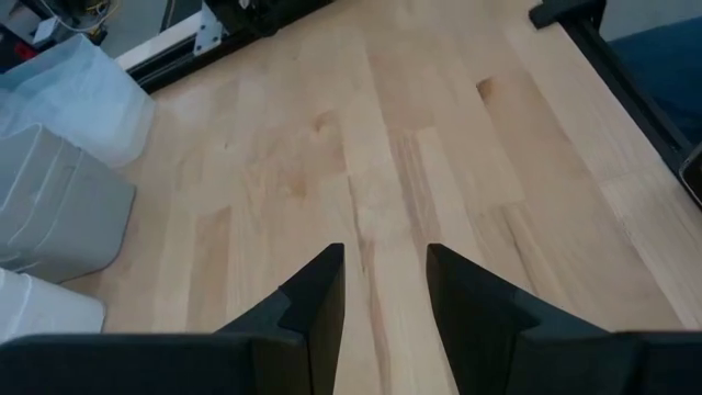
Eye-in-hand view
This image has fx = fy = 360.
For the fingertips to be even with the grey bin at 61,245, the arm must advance 24.2 cm.
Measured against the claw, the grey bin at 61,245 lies left.
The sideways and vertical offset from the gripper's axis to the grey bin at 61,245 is 32.6 cm left and 11.8 cm down.
